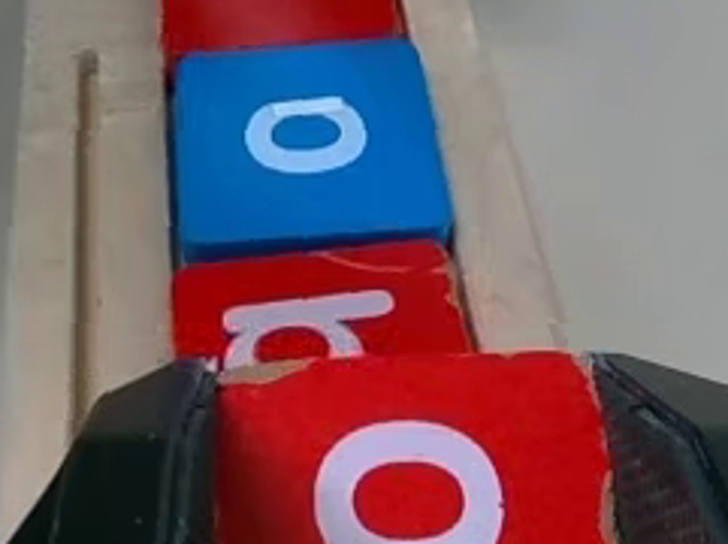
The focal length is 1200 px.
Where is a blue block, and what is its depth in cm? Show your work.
Position in the image: (306, 146)
Opposite edges: (174, 160), (436, 137)
Apparent size = sqrt((436 - 174)^2 + (160 - 137)^2) = 263 px
Physical size: about 2.9 cm
Distance from the camera = focal length * physical size / apparent size = 1200 * 2.9 / 263 = 13.2 cm
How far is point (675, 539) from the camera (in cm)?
7.8
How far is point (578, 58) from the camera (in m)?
0.16
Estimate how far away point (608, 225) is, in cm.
14.4
